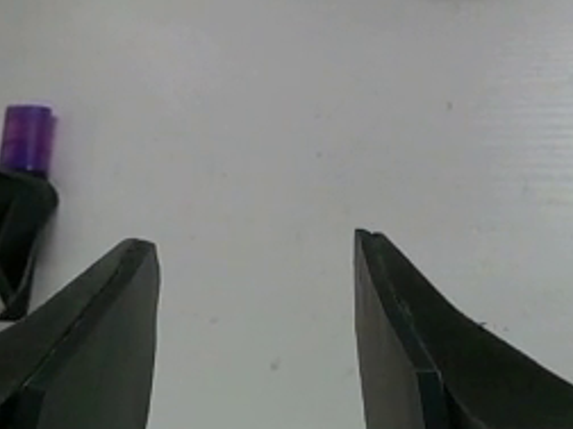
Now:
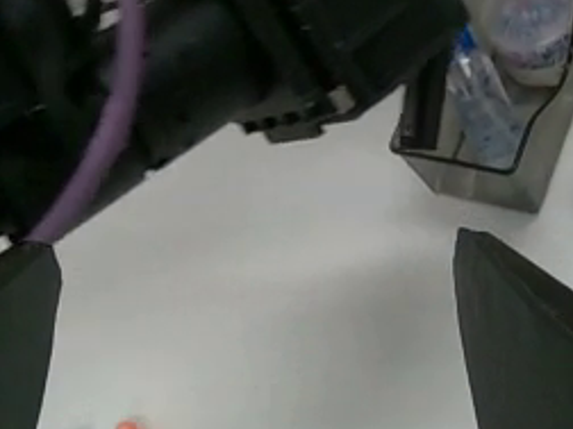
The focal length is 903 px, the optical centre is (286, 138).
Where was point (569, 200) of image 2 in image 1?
out of view
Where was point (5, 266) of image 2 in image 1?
on the gripper
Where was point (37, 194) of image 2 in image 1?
moved
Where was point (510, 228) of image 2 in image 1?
out of view
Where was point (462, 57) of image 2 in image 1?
out of view
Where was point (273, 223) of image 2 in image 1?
out of view
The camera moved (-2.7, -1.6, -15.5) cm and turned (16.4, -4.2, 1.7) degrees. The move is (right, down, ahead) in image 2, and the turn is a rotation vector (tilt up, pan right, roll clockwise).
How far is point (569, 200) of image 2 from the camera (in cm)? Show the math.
In image 1: out of view, so can't triangulate
Depth ~ 52.8 cm
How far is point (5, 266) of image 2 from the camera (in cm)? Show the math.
In image 1: it moves with the camera, so can't triangulate
Depth ~ 13.0 cm
